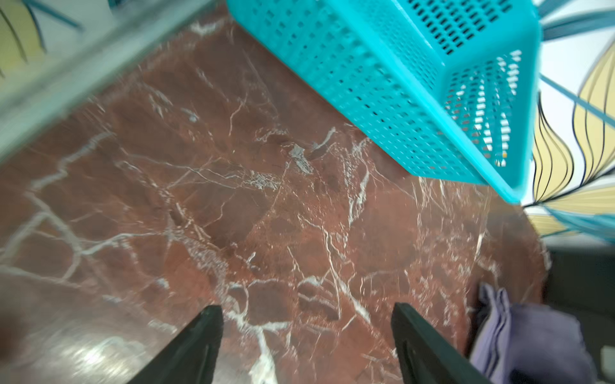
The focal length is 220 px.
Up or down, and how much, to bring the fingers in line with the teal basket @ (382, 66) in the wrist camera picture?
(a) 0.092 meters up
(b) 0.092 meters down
(a)

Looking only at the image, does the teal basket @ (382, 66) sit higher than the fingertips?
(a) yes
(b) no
(a)

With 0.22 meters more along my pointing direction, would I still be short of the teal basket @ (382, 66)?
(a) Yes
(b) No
(b)

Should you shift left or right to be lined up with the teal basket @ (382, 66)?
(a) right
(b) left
(a)

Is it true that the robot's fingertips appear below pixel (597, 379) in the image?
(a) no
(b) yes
(a)

